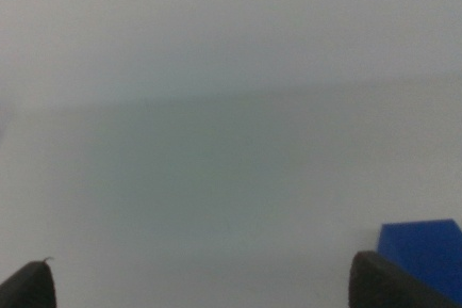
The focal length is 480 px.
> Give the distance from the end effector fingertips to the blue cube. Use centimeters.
24.8
